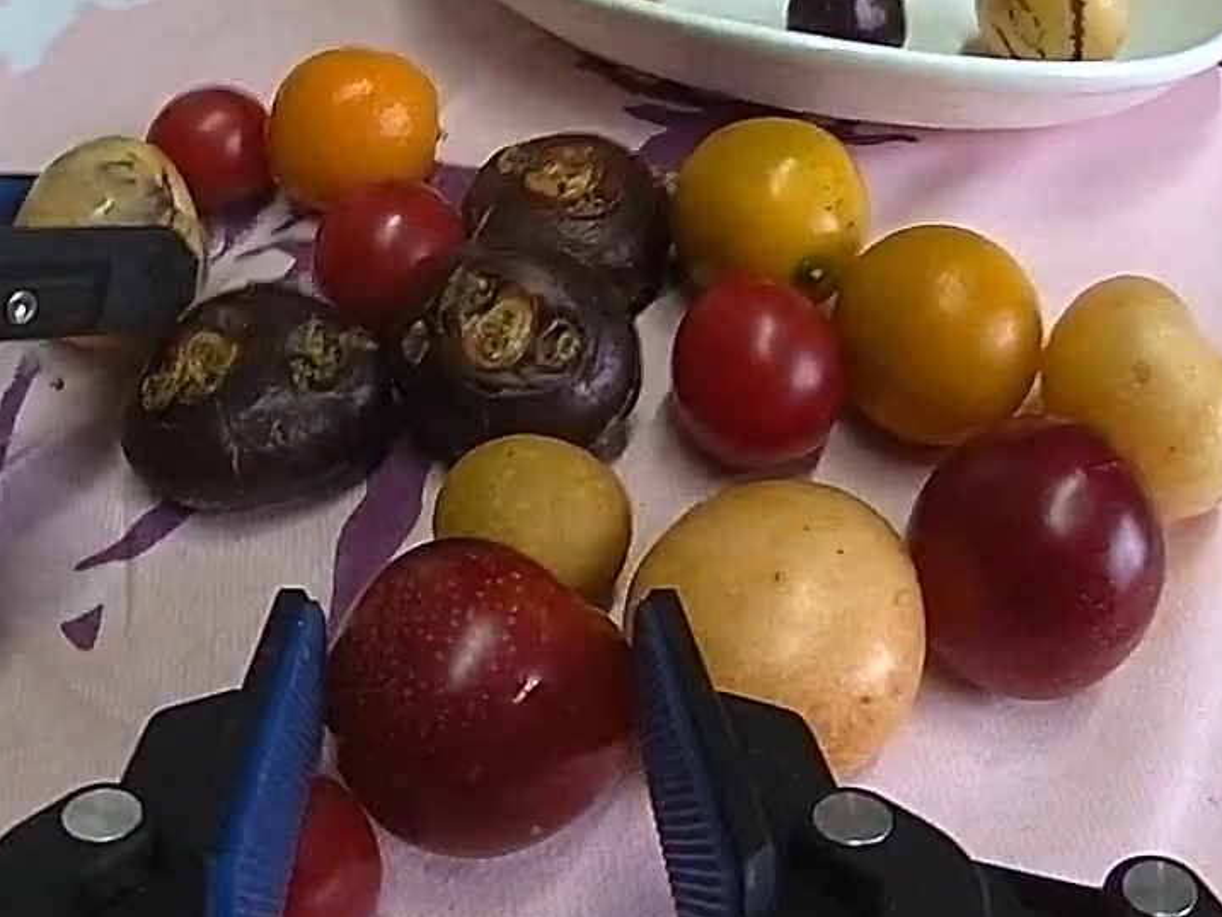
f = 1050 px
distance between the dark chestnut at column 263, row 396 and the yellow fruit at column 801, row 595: 8.9cm
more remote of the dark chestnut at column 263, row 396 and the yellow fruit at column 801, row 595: The dark chestnut
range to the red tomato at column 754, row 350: 16.2cm
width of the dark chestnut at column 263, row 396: 4.6cm
